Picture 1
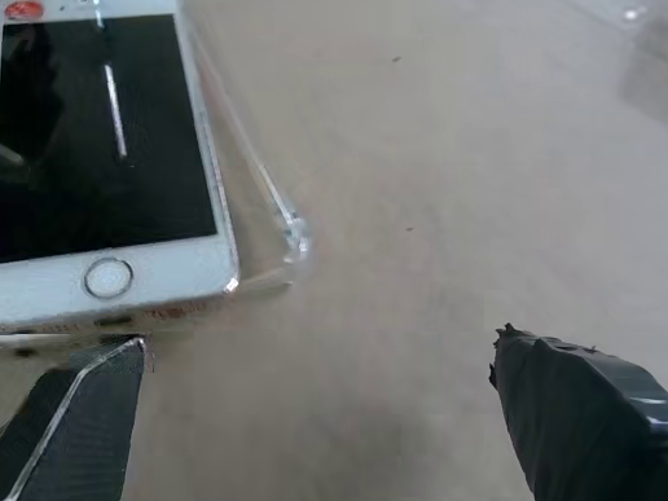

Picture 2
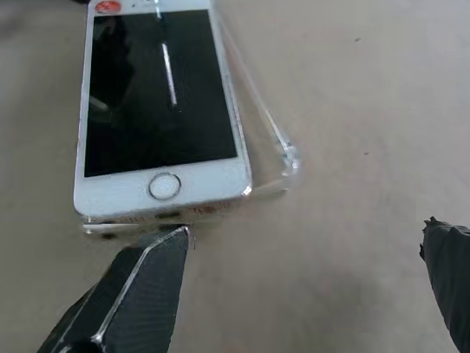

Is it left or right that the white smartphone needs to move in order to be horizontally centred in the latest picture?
Right
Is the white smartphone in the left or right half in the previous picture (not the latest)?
Left
